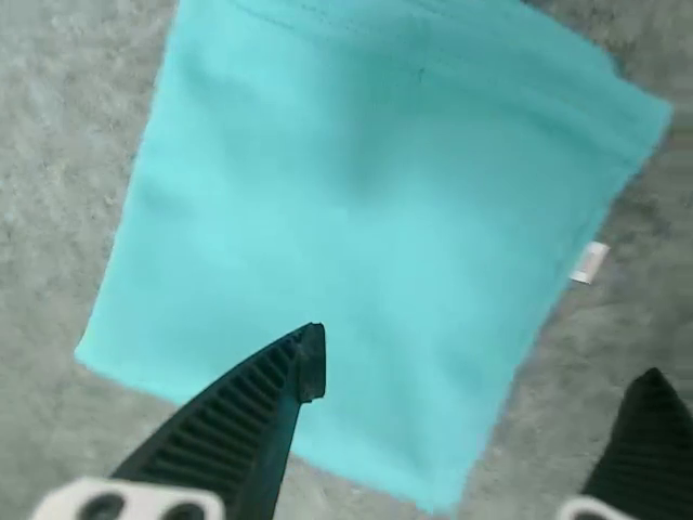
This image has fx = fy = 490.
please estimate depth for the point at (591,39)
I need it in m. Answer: Its depth is about 0.157 m.
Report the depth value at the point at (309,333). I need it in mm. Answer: That's 129 mm.
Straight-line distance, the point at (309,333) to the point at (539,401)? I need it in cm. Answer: ~11.2 cm
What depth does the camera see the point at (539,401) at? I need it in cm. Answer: The point at (539,401) sits about 19.3 cm away.
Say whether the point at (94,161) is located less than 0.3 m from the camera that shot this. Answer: Yes.
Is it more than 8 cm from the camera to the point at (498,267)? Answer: Yes.
